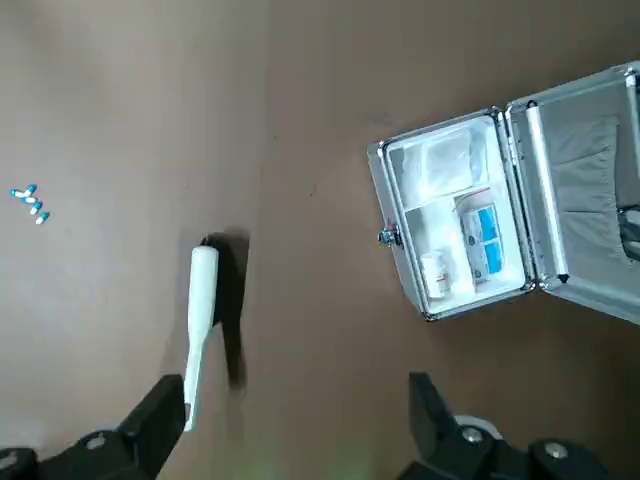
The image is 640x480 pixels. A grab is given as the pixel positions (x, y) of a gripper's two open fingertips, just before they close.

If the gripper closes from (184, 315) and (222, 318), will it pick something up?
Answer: Yes

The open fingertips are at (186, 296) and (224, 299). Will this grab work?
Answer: Yes

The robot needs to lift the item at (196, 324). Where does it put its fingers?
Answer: [[186, 312], [221, 316]]

